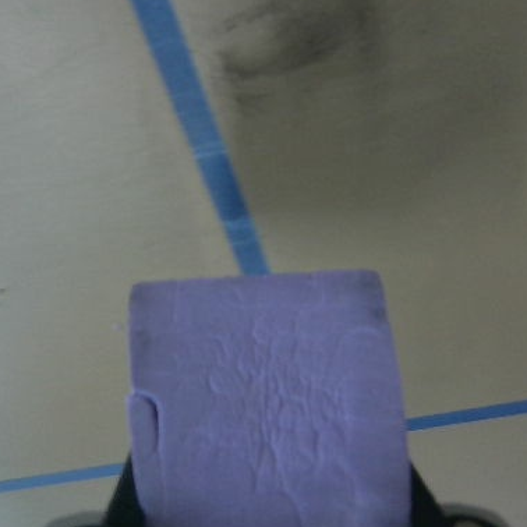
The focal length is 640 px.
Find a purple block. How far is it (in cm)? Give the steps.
Position in the image: (268, 421)
Edge pixels: (131, 421), (402, 405)
Apparent span = √((402 − 131)² + (421 − 405)²) = 271 px
Real span ≈ 5.4 cm
Distance = focal length × real span / apparent span = 640 × 5.4 / 271 = 12.8 cm
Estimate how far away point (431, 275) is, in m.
0.227
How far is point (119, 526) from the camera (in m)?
0.114
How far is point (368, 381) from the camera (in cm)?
12.9
